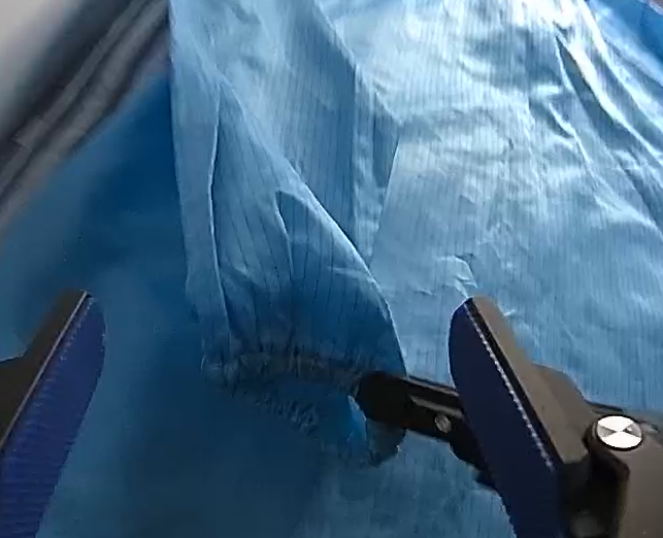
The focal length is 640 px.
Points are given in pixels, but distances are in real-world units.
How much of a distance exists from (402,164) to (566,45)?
26.3 cm

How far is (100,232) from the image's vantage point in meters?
0.309

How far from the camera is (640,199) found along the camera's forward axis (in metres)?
0.456

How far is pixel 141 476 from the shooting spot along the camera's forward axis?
25.4 cm

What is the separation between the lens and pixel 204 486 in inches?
10.18

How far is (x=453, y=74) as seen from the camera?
478 millimetres

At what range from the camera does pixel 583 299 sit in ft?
1.223

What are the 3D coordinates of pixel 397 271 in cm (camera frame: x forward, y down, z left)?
(34.4, 0.2, -3.5)

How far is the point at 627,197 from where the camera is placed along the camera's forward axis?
45.1cm

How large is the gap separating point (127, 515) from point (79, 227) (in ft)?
0.476

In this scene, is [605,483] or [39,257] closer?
[605,483]

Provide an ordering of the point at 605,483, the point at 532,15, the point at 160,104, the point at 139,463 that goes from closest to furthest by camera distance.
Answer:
the point at 605,483 < the point at 139,463 < the point at 160,104 < the point at 532,15

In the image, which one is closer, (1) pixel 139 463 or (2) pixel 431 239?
(1) pixel 139 463

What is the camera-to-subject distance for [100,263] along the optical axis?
30.1cm

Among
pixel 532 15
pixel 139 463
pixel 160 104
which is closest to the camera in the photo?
pixel 139 463

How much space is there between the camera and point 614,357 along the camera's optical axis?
0.353 metres

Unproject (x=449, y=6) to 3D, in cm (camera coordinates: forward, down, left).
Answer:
(55.6, -24.1, -11.4)

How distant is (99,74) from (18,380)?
350 mm

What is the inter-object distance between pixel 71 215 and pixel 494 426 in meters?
0.265

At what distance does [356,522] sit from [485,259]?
169 millimetres

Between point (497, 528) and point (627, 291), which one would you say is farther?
point (627, 291)

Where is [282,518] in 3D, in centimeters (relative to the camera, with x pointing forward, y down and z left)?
(26.1, 10.9, 1.9)

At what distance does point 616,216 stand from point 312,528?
30.8 cm
